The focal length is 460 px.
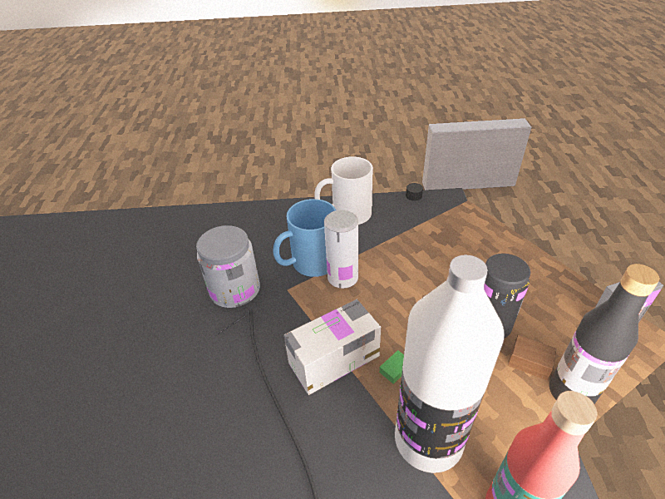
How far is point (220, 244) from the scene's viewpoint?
714 millimetres

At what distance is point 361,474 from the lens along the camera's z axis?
1.863ft

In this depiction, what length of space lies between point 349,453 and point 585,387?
30.7cm

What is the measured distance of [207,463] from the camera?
0.584 metres

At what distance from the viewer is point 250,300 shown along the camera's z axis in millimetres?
771

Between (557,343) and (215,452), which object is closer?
(215,452)

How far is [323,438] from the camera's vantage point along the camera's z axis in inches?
23.70

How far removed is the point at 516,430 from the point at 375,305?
10.72 inches

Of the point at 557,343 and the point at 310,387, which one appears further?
the point at 557,343

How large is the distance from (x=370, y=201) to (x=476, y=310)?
52.8cm

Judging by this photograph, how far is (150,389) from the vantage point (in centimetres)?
66.4

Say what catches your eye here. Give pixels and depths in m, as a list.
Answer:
- can (342, 248): 0.722 m
- box (332, 345): 0.621 m
- block (392, 367): 0.659 m
- jar (506, 287): 0.621 m

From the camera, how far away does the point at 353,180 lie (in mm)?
840

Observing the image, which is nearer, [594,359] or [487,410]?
[594,359]

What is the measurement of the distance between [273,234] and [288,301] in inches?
6.88

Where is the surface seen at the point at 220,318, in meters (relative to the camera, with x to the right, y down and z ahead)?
(-0.182, 0.113, 0.753)

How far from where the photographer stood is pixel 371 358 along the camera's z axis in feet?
2.233

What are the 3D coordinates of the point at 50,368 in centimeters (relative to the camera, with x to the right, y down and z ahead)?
(-42.4, 17.8, 69.7)
